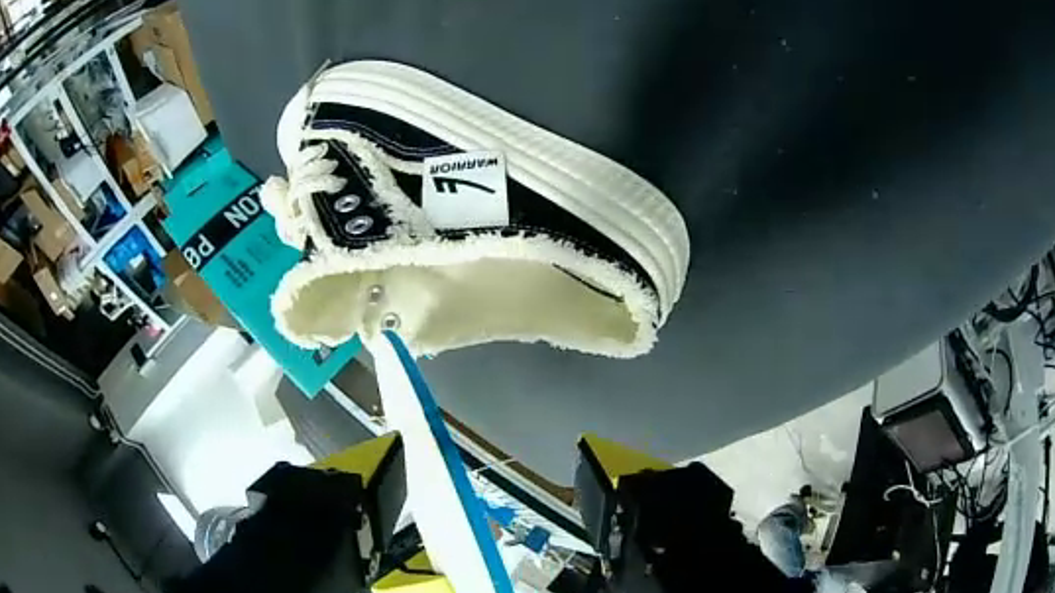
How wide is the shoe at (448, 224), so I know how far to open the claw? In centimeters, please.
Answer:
To grasp the shoe at (448, 224), the gripper must open about 11.7 cm.
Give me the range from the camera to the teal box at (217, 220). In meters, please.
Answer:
The range from the camera to the teal box at (217, 220) is 0.456 m.
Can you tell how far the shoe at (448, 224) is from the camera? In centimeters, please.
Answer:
In camera coordinates, the shoe at (448, 224) has a depth of 15.6 cm.
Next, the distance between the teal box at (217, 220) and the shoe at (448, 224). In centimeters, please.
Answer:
The straight-line distance between the teal box at (217, 220) and the shoe at (448, 224) is 45.2 cm.
